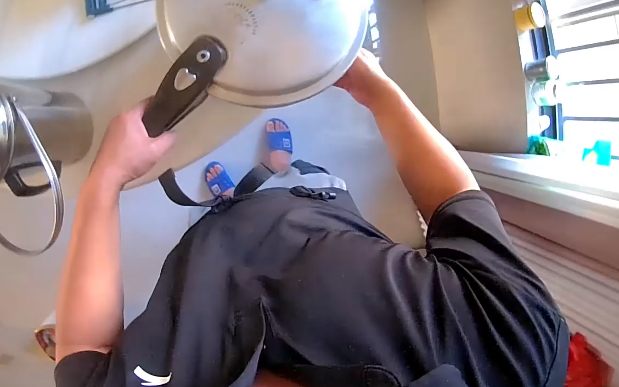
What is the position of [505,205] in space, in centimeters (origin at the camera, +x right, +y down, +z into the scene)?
(56.3, 5.4, 85.2)

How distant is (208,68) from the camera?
0.369 m

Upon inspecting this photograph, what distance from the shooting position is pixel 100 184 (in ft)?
1.085

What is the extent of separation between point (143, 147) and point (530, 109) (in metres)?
1.153

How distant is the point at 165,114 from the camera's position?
0.379 metres

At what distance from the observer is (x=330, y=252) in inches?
11.58

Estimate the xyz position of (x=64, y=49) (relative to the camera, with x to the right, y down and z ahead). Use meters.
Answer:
(-0.468, -0.267, 0.477)

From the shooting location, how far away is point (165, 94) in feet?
1.220

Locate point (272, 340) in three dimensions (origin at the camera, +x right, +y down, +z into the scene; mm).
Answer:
(-23, 107, 227)

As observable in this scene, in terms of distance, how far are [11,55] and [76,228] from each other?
0.496 m

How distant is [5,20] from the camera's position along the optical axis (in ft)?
1.396

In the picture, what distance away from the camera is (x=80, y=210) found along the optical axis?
328mm

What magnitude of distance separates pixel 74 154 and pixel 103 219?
0.926 feet

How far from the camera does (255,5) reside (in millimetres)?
359

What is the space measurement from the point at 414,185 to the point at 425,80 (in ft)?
4.275

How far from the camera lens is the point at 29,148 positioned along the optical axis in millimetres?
327
